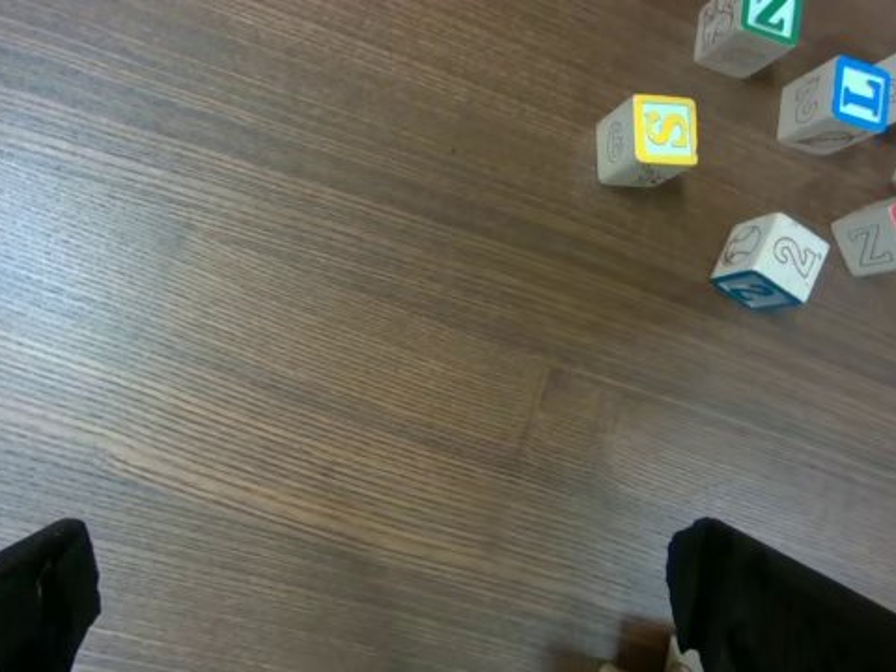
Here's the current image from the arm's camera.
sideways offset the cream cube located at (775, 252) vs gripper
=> 165 millimeters right.
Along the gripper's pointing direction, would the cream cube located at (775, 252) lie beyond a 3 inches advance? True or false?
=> True.
